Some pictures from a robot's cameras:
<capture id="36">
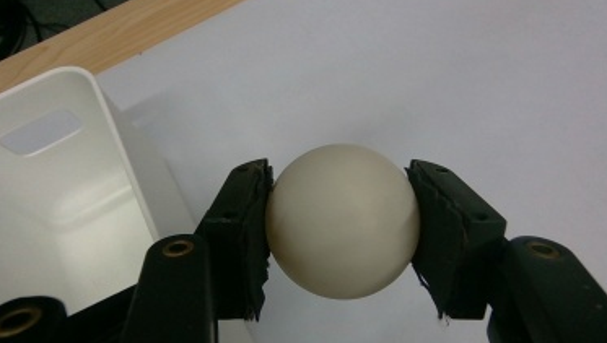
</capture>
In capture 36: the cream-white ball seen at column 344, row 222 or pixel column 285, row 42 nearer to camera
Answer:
cream-white ball seen at column 344, row 222
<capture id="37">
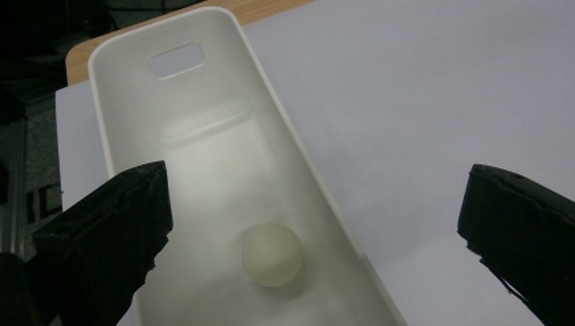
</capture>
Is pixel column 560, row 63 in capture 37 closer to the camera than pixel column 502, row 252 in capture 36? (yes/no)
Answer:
No.
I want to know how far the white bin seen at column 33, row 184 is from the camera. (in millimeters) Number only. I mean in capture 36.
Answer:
227
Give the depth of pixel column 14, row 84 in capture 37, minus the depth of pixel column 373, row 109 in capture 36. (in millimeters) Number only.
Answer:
913
